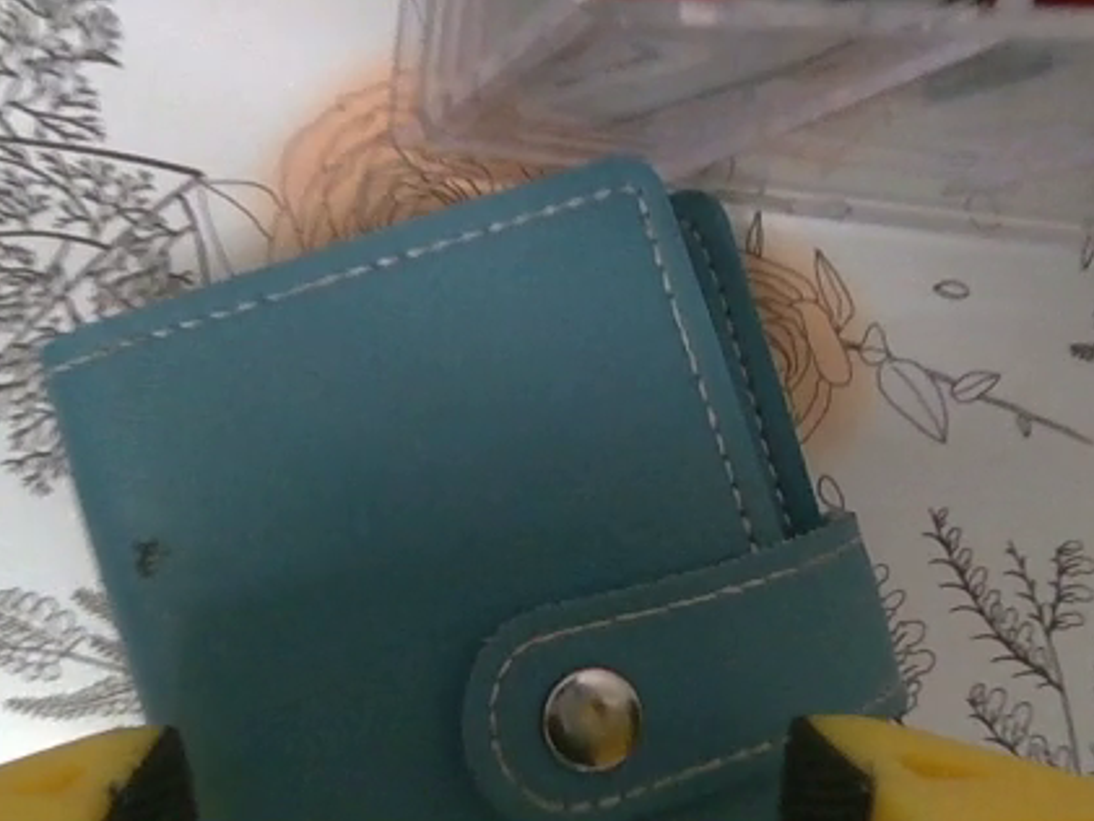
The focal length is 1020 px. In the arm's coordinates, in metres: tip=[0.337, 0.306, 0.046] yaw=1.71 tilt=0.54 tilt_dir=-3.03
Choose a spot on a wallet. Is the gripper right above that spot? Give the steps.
Wallet: at (484, 588)
Spot straight below the gripper: (489, 758)
Gap right in the picture ≈ 0.000 m
Gap up in the picture ≈ 0.015 m
Picture right, in the arm's axes = (cos(yaw), sin(yaw)) = (cos(1.71), sin(1.71)) = (-0.139, 0.990)
Picture up, in the arm's axes = (-sin(yaw), cos(yaw)) = (-0.990, -0.139)
Move = gap right * picture right + gap up * picture up = 0.000 * (-0.139, 0.990) + 0.015 * (-0.990, -0.139) = (-0.015, -0.002) m
Goal = tip + move = (0.337, 0.306) + (-0.015, -0.002) = (0.322, 0.304) m
Length of the move = sqrt((-0.015)^2 + (-0.002)^2) = 0.015 m
Lined up (within 0.02 m)? 0.015 < 0.02, so yes
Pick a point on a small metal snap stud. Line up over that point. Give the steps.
Small metal snap stud: at (593, 713)
Spot straight below the gripper: (489, 758)
Gap right in the picture ≈ 0.010 m
Gap up in the picture ≈ 0.004 m
Picture right, in the arm's axes = (cos(yaw), sin(yaw)) = (cos(1.71), sin(1.71)) = (-0.139, 0.990)
Picture up, in the arm's axes = (-sin(yaw), cos(yaw)) = (-0.990, -0.139)
Move = gap right * picture right + gap up * picture up = 0.010 * (-0.139, 0.990) + 0.004 * (-0.990, -0.139) = (-0.005, 0.009) m
Goal = tip + move = (0.337, 0.306) + (-0.005, 0.009) = (0.332, 0.315) m
Length of the move = sqrt((-0.005)^2 + 0.009^2) = 0.010 m
Lined up already (within 0.02 m)? 0.010 < 0.02, so yes
